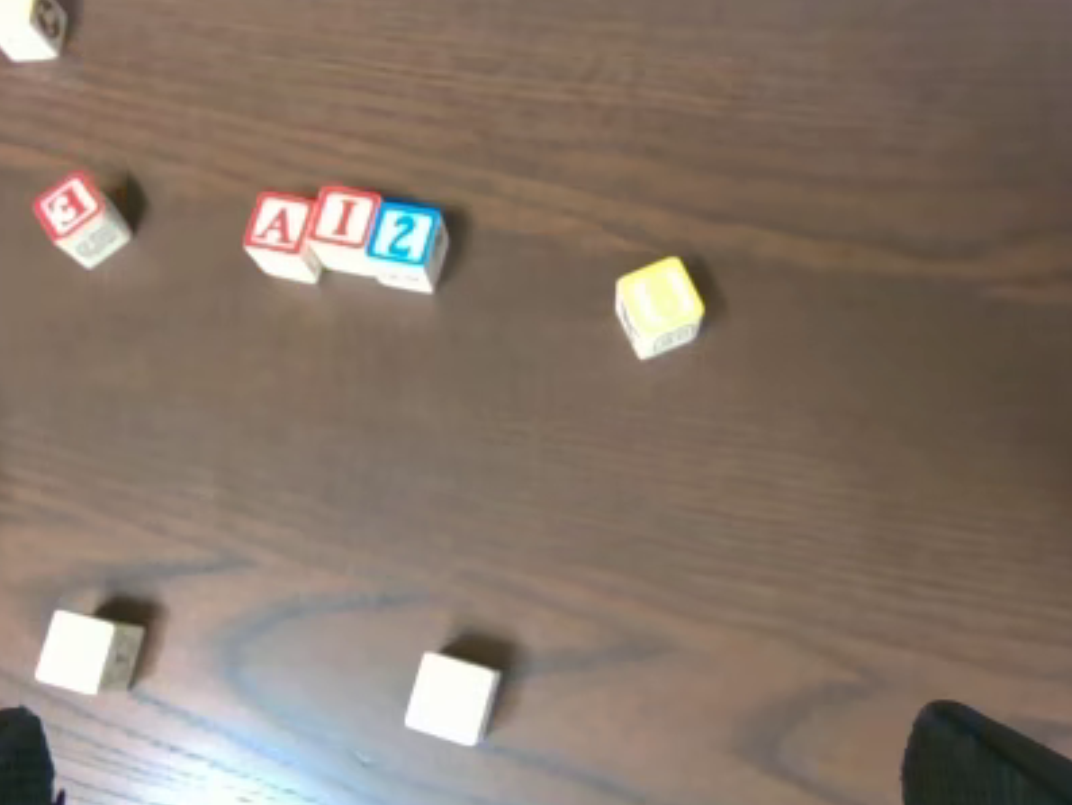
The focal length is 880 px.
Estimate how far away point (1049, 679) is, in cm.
35.0
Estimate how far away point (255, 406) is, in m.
0.430
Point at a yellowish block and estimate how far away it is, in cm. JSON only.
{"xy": [662, 309], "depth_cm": 38.0}
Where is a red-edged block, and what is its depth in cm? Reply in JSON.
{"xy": [79, 217], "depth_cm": 43.6}
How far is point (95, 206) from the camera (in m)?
0.437
